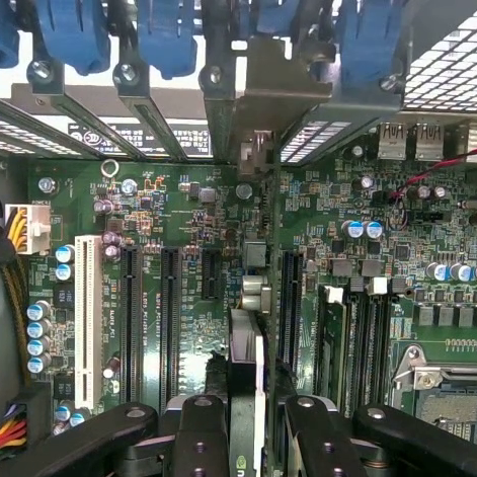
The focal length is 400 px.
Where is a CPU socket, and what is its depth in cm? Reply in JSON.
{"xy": [462, 401], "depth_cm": 21.0}
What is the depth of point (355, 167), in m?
0.203
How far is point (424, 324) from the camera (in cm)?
20.8
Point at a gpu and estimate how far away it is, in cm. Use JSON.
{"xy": [246, 371], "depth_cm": 12.4}
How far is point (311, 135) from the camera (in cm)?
12.4
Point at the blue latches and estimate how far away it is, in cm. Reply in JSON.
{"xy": [166, 35], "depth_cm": 8.1}
